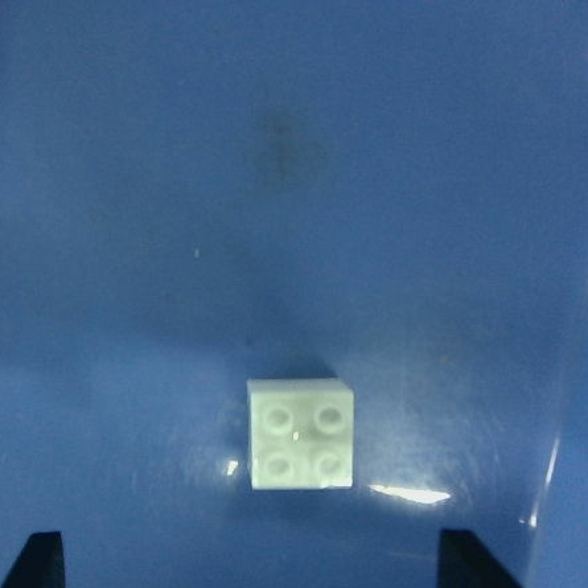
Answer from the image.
Width of the white block located at [300, 416] please. Give it in centimeters. A rough figure will do. Write numbers in words. Answer: Three centimetres.
Range to the white block located at [300, 416] (centimeters)? A rough figure will do. Write numbers in words. Answer: Twenty centimetres.
